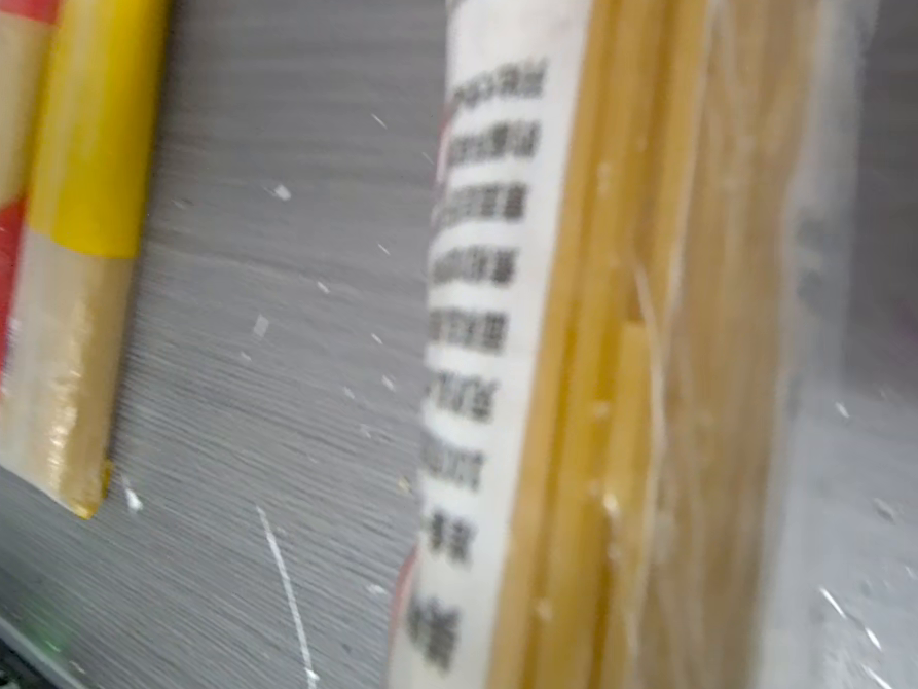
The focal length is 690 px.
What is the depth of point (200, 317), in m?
0.328
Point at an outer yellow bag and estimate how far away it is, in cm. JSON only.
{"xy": [103, 72], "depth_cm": 32.2}
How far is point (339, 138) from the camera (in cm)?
28.7
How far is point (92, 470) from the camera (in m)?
0.352
